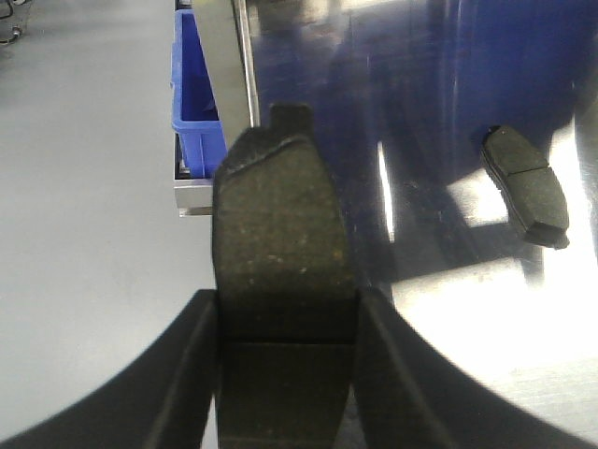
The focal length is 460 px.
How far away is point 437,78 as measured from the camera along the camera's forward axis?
42.9 cm

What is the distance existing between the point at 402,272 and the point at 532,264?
3.51 inches

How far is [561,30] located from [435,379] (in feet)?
1.632

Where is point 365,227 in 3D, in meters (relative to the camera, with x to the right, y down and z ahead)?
(0.059, 0.017, 0.347)

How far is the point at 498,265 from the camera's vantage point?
325mm

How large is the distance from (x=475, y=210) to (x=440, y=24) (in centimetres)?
22.3

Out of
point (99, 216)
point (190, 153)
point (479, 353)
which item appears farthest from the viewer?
point (99, 216)

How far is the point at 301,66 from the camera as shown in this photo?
1.473 ft

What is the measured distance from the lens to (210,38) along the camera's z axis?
1.909ft

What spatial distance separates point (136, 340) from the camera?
110.4 cm

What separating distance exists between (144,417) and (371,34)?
46.3 cm

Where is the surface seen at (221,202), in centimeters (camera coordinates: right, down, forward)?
(-1.6, 0.0, 11.3)

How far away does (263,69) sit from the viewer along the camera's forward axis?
449 millimetres

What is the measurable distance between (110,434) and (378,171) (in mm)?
332

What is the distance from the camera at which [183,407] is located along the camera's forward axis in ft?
0.253

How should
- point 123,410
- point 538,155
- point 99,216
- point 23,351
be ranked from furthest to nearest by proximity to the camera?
point 99,216
point 23,351
point 538,155
point 123,410

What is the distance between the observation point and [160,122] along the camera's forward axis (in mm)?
1512

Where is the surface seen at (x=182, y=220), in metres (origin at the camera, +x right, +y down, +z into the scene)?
(-0.290, 0.044, 1.294)

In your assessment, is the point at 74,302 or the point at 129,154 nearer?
the point at 74,302

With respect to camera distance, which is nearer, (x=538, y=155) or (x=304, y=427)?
(x=304, y=427)

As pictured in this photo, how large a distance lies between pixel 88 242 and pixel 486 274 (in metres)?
1.166

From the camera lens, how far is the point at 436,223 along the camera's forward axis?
13.63 inches
